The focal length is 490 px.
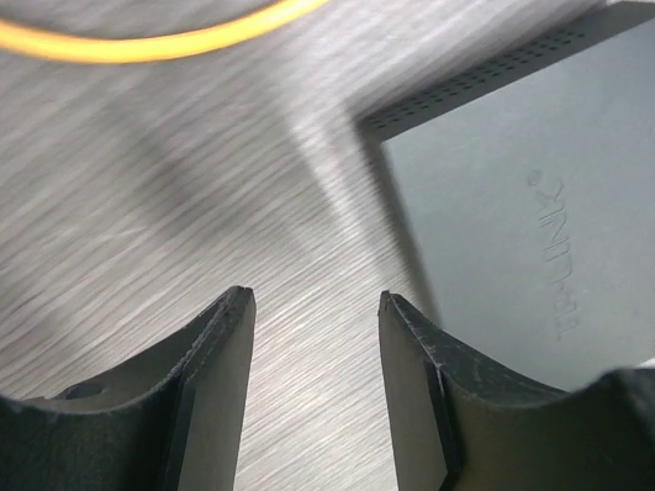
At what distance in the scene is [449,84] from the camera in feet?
0.522

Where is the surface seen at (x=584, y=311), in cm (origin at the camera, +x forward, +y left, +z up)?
(19.9, -10.6, -2.7)

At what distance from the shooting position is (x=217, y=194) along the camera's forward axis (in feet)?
0.532

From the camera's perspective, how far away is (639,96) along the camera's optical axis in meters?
0.156

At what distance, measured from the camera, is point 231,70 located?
14.5 cm

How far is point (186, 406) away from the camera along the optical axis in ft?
0.248

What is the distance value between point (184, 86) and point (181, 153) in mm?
21

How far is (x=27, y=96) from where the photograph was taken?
5.25 inches

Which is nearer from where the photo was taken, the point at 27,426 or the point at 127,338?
the point at 27,426

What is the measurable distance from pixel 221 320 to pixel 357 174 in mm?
82

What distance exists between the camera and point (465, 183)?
0.155 m

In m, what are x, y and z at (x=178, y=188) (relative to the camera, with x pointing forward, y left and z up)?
(0.157, 0.049, 0.019)

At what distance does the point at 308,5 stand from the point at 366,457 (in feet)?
0.700

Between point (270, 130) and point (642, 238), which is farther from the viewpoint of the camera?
point (642, 238)

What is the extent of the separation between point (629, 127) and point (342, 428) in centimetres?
17.6

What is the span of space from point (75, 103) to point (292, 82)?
6.4cm

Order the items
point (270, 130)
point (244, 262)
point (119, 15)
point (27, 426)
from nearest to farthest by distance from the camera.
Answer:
point (27, 426) < point (119, 15) < point (270, 130) < point (244, 262)

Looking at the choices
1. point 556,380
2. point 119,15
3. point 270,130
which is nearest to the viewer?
point 119,15

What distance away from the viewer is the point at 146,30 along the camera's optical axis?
0.133 m

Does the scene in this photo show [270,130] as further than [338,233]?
No

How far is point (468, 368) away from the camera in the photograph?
0.085 meters

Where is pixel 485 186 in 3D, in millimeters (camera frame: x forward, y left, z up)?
(158, -52, 19)

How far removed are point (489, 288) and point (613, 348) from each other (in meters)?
0.082
